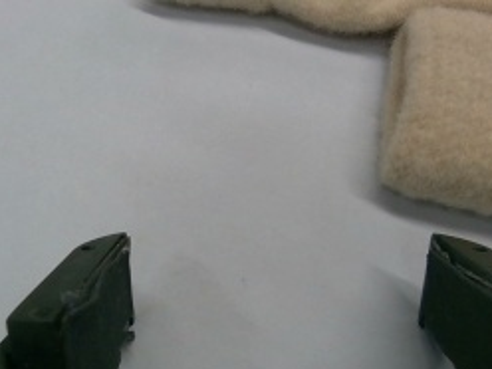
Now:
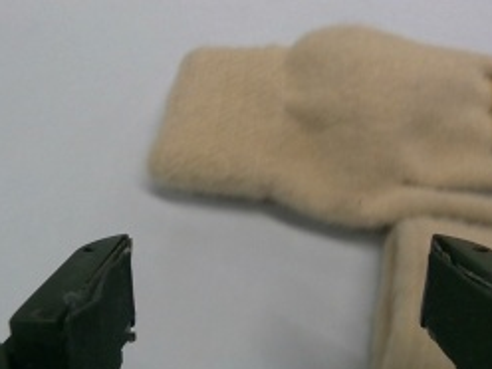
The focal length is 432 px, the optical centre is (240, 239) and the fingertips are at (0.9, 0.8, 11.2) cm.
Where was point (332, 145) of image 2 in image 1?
out of view
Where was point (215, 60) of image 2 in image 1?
out of view
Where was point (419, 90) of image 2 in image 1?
out of view
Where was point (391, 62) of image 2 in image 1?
out of view
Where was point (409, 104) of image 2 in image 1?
out of view
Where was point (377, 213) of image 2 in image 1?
[386, 7]
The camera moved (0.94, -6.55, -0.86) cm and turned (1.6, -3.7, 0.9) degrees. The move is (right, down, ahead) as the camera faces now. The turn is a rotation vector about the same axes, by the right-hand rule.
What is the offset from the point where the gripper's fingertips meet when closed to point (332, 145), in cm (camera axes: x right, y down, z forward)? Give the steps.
Match in image 1: out of view, so can't triangulate
Estimated depth ≈ 16.5 cm
Right of the camera = (x - centre x) · depth / focal length = (332 - 240) · 16.5 / 432 = 3.5 cm
Down from the camera = (y - centre y) · depth / focal length = (145 - 239) · 16.5 / 432 = -3.6 cm
From the fingertips = (right, down, depth) - fingertips = (3.5, -3.6, 16.5) - (0.9, 0.8, 11.2) = (2.6, -4.4, 5.3) cm
Would closing now pinch that exact spot? no
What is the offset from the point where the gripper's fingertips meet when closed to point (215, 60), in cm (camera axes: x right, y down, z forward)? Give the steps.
Match in image 1: out of view, so can't triangulate
Estimated depth ≈ 18.6 cm
Right of the camera = (x - centre x) · depth / focal length = (215 - 240) · 18.6 / 432 = -1.1 cm
Down from the camera = (y - centre y) · depth / focal length = (60 - 239) · 18.6 / 432 = -7.7 cm
From the fingertips = (right, down, depth) - fingertips = (-1.1, -7.7, 18.6) - (0.9, 0.8, 11.2) = (-2.0, -8.5, 7.4) cm
Would closing now pinch that exact spot? no
